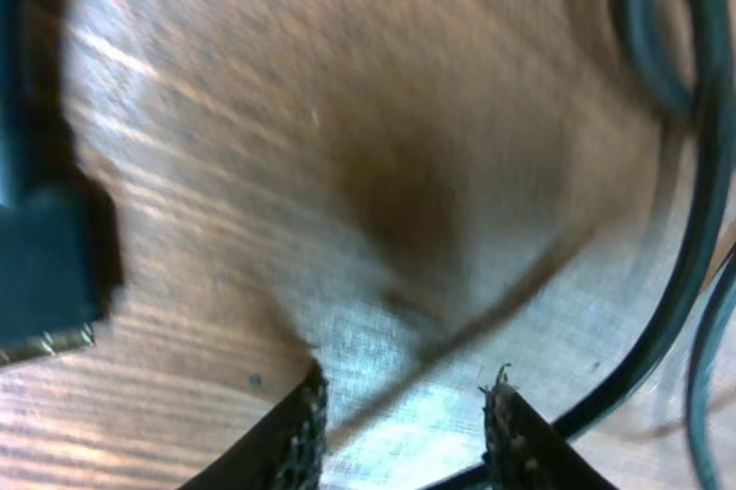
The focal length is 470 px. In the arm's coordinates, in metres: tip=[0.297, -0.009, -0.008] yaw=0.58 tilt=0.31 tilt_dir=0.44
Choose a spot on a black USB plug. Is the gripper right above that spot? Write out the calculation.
Black USB plug: at (32, 274)
Spot straight below the gripper: (396, 377)
Offset right in the picture ≈ -0.052 m
Offset up in the picture ≈ 0.040 m
Picture right, in the arm's axes = (cos(yaw), sin(yaw)) = (cos(0.58), sin(0.58)) = (0.836, 0.548)
Picture up, in the arm's axes = (-sin(yaw), cos(yaw)) = (-0.548, 0.836)
Move = offset right * picture right + offset up * picture up = -0.052 * (0.836, 0.548) + 0.040 * (-0.548, 0.836) = (-0.065, 0.005) m
Target = tip + move = (0.297, -0.009) + (-0.065, 0.005) = (0.232, -0.004) m
Distance to move = sqrt((-0.065)^2 + 0.005^2) = 0.065 m
Lined up (within 0.02 m)? 0.065 >= 0.02, so no
